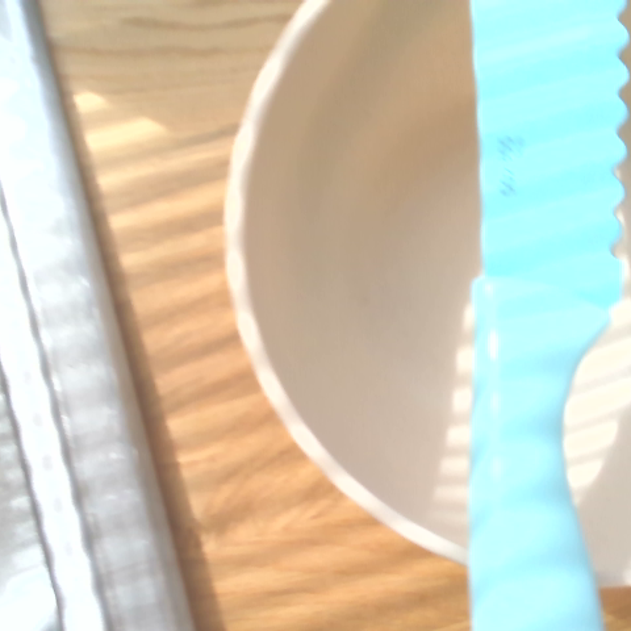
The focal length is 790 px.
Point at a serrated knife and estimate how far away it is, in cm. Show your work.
Position in the image: (543, 330)
Opposite edges: (473, 315), (608, 315)
Size in the image = 608 - 473 = 135 px
Physical size ≈ 3.1 cm
Distance from the camera = focal length × physical size / size in the image = 790 × 3.1 / 135 = 18.1 cm
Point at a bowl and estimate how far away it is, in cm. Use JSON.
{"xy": [359, 263], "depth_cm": 26.7}
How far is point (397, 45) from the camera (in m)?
0.24
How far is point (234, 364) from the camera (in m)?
0.28
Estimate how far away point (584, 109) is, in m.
0.19
